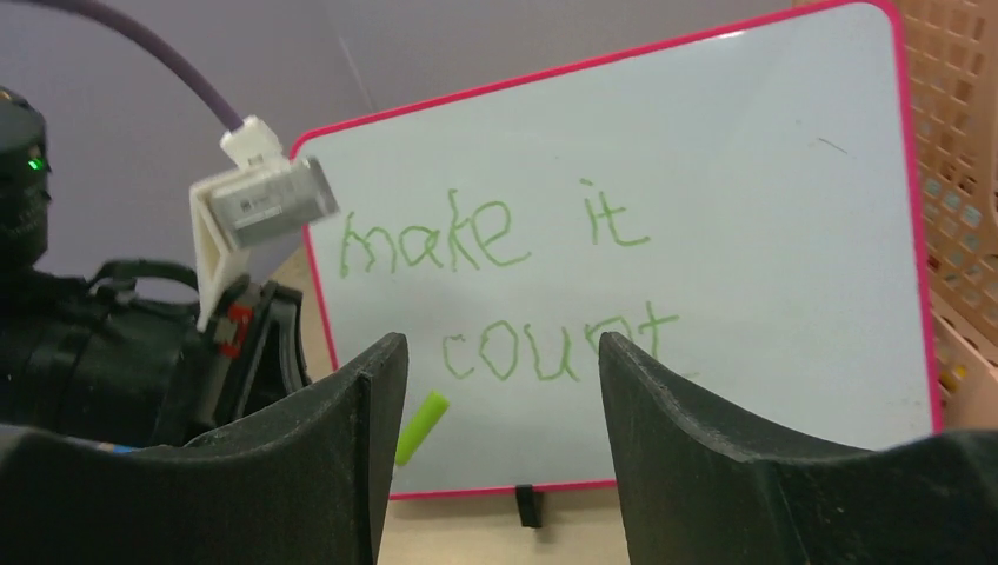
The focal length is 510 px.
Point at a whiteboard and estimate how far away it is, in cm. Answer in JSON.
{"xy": [656, 193], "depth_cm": 34.3}
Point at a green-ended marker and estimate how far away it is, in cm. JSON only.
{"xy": [420, 426], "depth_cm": 26.5}
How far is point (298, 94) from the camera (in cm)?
78.6
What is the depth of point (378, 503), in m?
0.114
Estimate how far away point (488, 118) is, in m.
0.362
